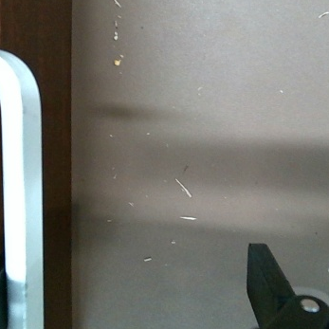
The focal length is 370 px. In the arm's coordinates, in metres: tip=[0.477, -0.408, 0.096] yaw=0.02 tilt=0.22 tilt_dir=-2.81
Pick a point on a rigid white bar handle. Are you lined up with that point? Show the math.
Rigid white bar handle: at (20, 168)
Where the gripper would land: (179, 177)
Error right in the image ≈ -0.023 m
Error up in the image ≈ 0.052 m
Image right, in the arm's axes = (cos(yaw), sin(yaw)) = (cos(0.02), sin(0.02)) = (1.000, 0.020)
Image up, in the arm's axes = (-sin(yaw), cos(yaw)) = (-0.020, 1.000)
Move = error right · image right + error up · image up = -0.023 · (1.000, 0.020) + 0.052 · (-0.020, 1.000) = (-0.024, 0.052) m
Target = tip + move = (0.477, -0.408) + (-0.024, 0.052) = (0.453, -0.356) m
Length of the move = √((-0.024)² + 0.052²) = 0.057 m
Lined up (within 0.02 m)? 0.057 ≥ 0.02, so no
